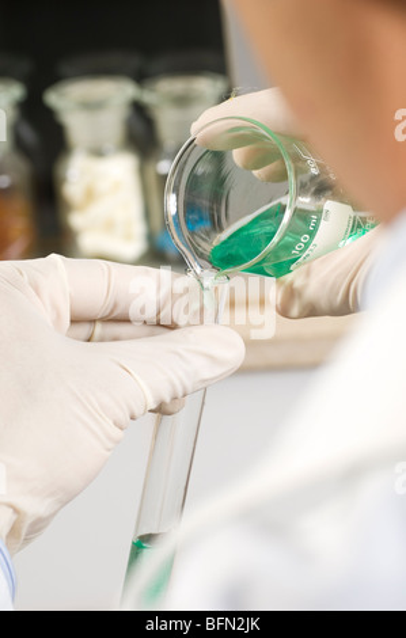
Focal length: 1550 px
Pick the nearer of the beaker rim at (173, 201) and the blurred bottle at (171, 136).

the beaker rim

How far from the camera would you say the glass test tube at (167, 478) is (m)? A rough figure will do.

0.54 m

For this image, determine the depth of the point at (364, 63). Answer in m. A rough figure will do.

0.38 m

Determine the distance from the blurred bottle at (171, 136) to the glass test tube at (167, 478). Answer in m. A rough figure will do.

0.46 m

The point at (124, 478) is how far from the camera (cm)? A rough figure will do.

81 cm

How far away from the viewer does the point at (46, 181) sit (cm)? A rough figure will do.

111 cm

